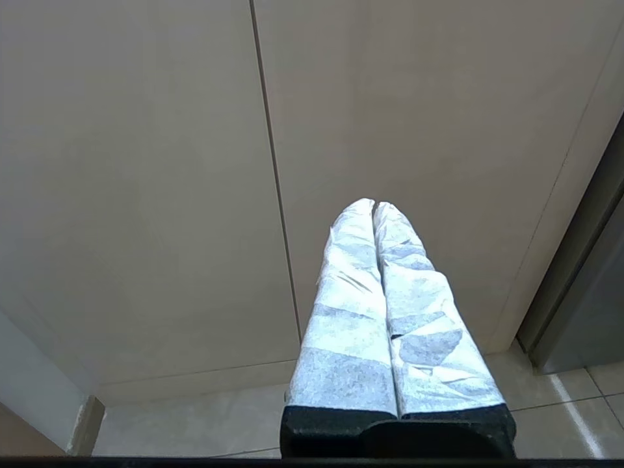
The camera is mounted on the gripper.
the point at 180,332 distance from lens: 102.0 centimeters
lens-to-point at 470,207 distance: 79.2 centimeters
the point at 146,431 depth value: 118.7 centimeters
